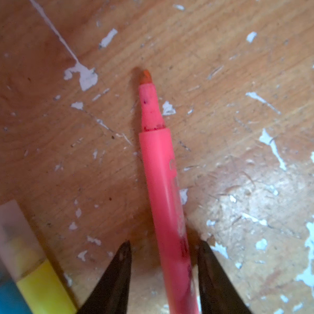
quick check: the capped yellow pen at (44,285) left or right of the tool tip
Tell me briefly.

Confirmed: left.

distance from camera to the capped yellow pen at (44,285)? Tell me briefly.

The camera is 91mm from the capped yellow pen at (44,285).

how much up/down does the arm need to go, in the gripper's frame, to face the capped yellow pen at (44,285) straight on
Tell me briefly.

I'd say 11mm down.

